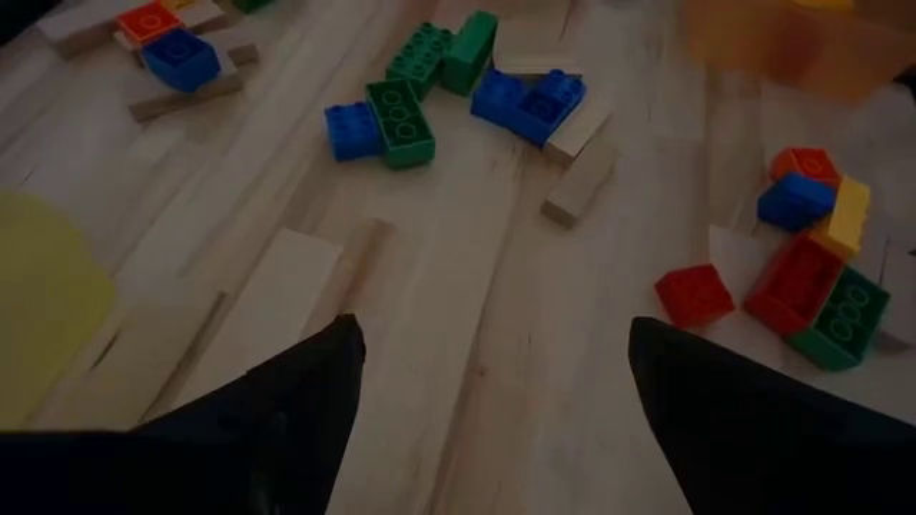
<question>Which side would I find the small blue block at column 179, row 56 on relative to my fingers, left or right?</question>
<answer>Left, that's it.</answer>
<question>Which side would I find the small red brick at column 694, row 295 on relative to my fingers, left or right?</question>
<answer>Right, that's it.</answer>
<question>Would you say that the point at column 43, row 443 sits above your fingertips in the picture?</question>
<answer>No.</answer>
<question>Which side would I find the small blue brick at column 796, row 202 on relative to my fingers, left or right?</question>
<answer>Right, that's it.</answer>
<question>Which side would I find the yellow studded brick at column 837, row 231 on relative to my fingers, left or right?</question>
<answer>Right, that's it.</answer>
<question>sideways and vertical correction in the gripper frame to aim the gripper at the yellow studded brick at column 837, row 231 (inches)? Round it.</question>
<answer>Go 9 inches to the right and 1 inch down.</answer>
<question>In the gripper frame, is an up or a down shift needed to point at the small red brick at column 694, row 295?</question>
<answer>In the end effector's frame, pointing straight at the small red brick at column 694, row 295 requires the gripper to move down.</answer>
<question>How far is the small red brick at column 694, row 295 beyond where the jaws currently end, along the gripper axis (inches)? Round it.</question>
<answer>Estimated 6 inches.</answer>
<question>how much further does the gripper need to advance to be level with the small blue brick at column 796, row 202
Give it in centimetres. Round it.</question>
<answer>The small blue brick at column 796, row 202 is 21 centimetres ahead.</answer>
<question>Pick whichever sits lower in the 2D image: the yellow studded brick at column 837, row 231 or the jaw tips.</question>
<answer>In the 2D image, the jaw tips appear lower than the yellow studded brick at column 837, row 231.</answer>
